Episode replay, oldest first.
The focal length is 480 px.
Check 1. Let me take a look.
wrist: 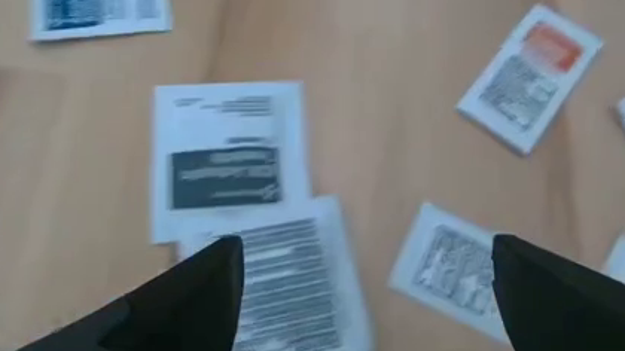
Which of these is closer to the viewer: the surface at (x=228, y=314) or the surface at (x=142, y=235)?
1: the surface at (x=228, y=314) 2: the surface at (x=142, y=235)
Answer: 1
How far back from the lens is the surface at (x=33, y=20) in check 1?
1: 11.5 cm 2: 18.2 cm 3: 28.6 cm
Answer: 2
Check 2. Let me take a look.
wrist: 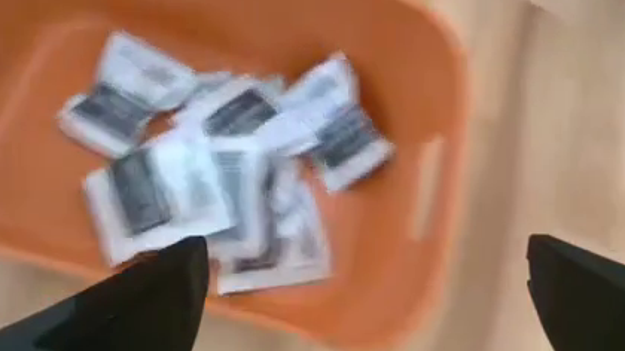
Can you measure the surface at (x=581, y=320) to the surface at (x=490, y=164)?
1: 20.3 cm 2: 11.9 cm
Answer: 1
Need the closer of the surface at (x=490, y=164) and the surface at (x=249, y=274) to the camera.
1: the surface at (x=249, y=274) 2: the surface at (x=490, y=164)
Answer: 1
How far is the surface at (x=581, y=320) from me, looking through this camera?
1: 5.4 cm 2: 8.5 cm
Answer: 2
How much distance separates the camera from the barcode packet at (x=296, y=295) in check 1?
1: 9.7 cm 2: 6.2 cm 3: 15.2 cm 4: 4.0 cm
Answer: 3
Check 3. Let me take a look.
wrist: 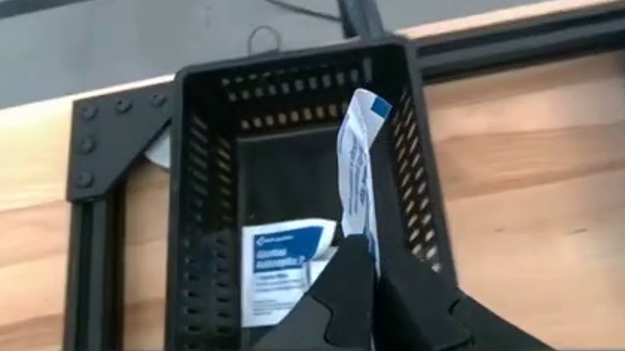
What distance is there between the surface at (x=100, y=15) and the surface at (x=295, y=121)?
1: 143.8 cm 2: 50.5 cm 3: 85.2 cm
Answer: 1
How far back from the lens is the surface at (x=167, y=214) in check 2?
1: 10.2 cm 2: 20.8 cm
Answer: 2
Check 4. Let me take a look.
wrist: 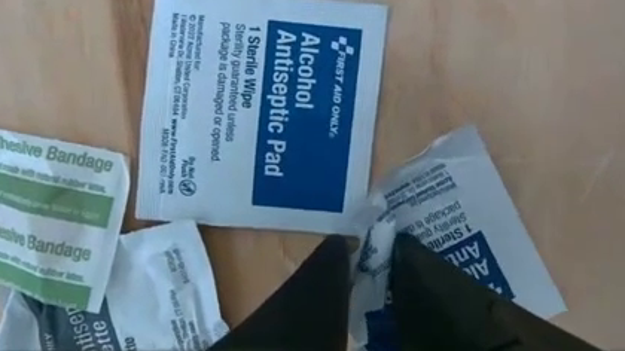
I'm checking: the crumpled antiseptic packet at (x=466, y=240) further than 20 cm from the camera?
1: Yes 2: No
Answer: 2
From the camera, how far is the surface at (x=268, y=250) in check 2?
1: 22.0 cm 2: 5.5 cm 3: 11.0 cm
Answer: 1
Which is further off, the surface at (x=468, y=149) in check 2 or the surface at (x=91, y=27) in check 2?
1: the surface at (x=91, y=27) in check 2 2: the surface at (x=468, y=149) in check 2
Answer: 2
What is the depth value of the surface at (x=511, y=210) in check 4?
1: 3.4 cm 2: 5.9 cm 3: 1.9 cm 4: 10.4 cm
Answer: 4
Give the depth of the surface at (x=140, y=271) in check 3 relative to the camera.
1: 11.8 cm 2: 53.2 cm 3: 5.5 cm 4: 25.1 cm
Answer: 4
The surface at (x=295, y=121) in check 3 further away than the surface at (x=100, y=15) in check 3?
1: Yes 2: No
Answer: 2
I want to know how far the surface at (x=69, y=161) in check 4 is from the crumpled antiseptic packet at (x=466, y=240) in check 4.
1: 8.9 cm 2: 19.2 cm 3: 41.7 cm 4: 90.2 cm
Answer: 1
